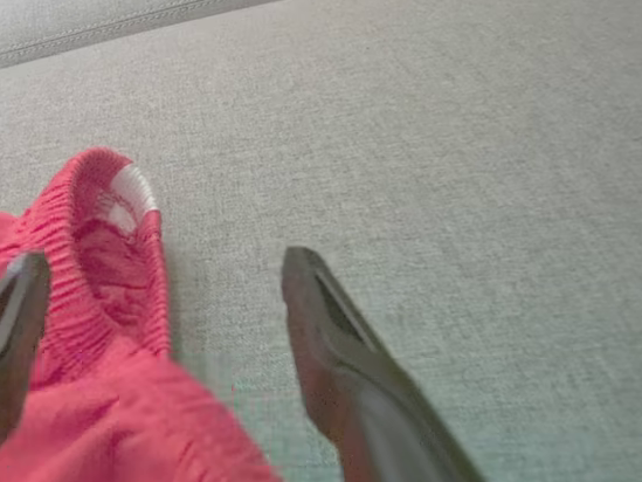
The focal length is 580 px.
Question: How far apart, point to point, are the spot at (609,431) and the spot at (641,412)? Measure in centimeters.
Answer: 1.0 cm

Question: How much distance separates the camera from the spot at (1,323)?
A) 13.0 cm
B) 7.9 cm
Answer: B

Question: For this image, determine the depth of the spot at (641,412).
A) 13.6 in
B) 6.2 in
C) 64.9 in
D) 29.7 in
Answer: B

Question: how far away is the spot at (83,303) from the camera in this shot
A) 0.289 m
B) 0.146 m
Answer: B

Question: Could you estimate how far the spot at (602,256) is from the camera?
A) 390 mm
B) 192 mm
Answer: B

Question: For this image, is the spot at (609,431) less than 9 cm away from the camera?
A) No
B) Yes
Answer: A

